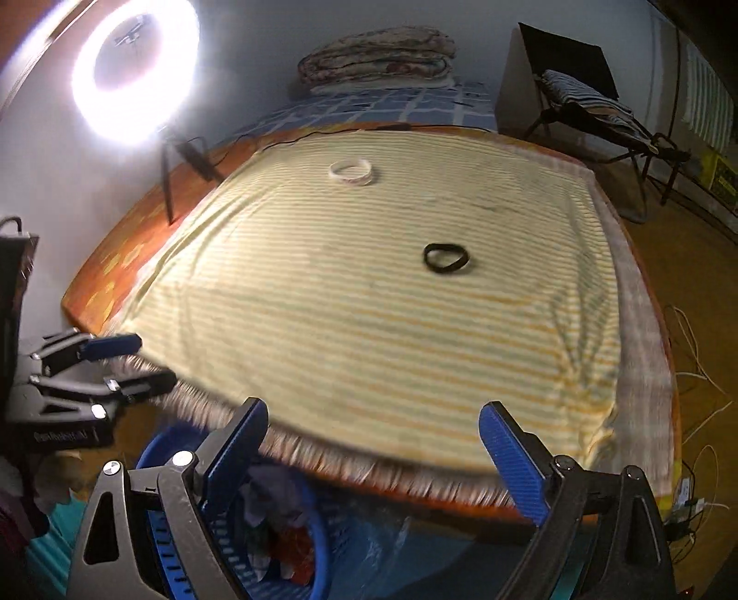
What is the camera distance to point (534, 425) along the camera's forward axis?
0.506 ft

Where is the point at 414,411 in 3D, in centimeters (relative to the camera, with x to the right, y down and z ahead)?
(2.8, 5.8, 17.2)

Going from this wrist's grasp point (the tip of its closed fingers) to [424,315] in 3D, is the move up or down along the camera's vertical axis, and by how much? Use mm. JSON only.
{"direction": "up", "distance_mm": 40}

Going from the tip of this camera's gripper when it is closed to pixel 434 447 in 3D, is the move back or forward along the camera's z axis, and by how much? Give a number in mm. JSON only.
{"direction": "forward", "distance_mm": 28}

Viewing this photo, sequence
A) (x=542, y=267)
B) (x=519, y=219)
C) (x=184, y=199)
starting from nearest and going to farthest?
(x=542, y=267)
(x=519, y=219)
(x=184, y=199)

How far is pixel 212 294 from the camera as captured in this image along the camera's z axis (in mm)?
256

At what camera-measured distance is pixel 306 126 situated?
685 millimetres

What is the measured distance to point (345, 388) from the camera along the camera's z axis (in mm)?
187

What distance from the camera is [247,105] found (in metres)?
0.884

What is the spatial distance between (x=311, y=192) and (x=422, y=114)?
0.536 m

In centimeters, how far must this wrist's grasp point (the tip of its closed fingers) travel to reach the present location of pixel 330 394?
6.4

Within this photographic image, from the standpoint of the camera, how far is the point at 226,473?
2.76 inches

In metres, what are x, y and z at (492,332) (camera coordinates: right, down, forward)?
(0.090, 0.009, 0.197)

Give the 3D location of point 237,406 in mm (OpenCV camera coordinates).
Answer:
(-98, 64, 189)

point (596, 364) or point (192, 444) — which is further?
point (192, 444)

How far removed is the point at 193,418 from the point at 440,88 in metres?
1.409

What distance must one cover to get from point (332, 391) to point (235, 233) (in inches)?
9.59

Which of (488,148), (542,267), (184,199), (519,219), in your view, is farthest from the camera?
(184,199)

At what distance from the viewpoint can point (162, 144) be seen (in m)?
0.320

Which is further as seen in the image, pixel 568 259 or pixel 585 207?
pixel 585 207

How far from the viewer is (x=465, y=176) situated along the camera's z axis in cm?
32.5

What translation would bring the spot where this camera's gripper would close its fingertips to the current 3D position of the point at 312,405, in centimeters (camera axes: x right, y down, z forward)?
(-3.9, 2.1, 5.2)

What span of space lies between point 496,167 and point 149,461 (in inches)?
23.07

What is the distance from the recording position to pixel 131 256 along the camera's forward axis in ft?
1.243

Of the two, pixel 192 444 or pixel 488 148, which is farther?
pixel 488 148

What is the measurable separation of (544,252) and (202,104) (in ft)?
3.900

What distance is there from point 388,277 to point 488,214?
14.2 cm
